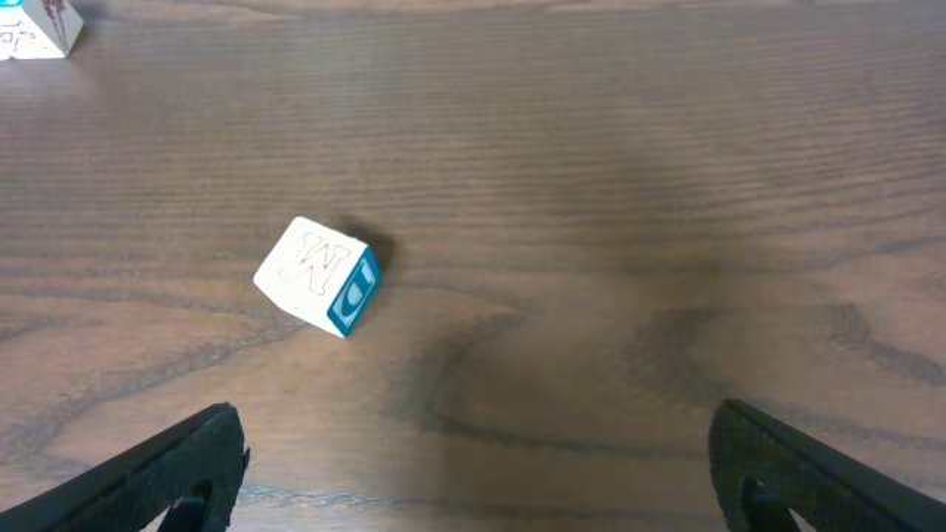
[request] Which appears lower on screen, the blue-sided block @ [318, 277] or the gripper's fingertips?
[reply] In the photo, the gripper's fingertips appear lower than the blue-sided block @ [318, 277].
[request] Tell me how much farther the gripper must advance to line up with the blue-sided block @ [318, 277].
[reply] Measured along the approach axis, the fingertips are short of the blue-sided block @ [318, 277] by 7.5 cm.
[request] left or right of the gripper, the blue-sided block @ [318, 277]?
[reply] In this image, the blue-sided block @ [318, 277] sits on the gripper's left.
